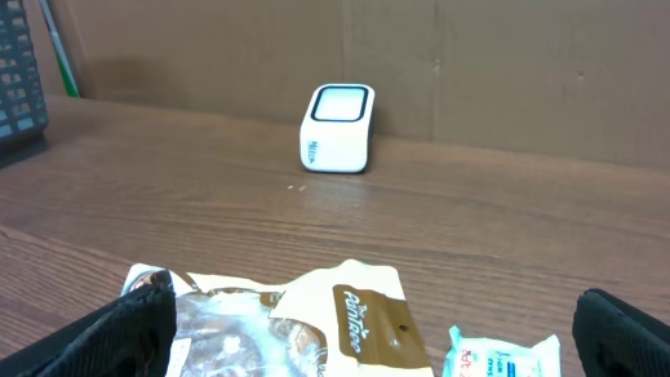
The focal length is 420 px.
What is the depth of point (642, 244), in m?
0.41
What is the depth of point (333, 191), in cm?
51.3
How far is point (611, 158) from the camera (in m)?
0.56
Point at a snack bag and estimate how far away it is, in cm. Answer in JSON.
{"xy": [318, 332], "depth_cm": 28.4}
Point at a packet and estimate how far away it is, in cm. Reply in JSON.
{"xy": [489, 363], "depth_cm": 26.0}
